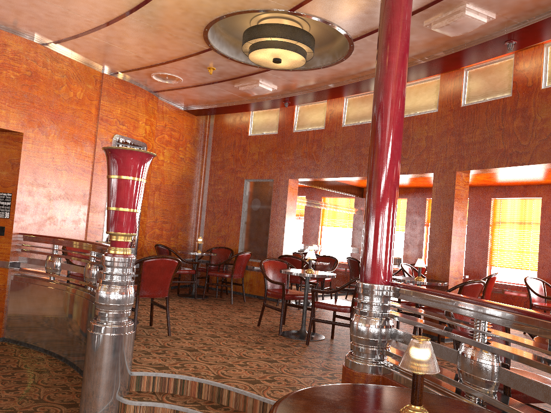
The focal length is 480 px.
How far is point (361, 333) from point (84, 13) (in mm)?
4254

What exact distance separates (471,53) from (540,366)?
3.96 m

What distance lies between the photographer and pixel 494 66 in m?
5.61

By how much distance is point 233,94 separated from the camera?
7.50 m

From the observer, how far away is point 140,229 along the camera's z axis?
24.9ft

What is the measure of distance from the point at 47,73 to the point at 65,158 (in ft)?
3.48

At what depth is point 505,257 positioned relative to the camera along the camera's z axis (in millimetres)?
8104

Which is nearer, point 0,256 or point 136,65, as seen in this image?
point 0,256

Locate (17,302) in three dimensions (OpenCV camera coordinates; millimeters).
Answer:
(-2972, 1109, 5575)

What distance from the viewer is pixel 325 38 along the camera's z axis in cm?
562

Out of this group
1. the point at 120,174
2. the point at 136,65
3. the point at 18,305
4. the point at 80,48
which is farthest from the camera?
the point at 136,65

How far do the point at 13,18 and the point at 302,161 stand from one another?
4.41m

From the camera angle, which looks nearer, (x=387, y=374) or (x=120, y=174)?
(x=387, y=374)

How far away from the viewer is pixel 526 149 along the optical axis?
16.7ft

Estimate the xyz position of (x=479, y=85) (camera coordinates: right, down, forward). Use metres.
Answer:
(2.41, -1.43, 5.75)

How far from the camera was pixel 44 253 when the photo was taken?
5514 millimetres

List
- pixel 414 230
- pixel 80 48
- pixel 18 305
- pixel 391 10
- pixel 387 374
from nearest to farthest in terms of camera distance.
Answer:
1. pixel 387 374
2. pixel 391 10
3. pixel 18 305
4. pixel 80 48
5. pixel 414 230

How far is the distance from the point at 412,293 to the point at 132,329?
2.00 m

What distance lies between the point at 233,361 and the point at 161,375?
0.71 m

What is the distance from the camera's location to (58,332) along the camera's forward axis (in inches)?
203

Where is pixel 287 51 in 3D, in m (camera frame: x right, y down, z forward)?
(0.13, -1.63, 5.12)

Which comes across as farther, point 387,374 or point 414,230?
point 414,230

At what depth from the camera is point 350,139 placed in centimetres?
728
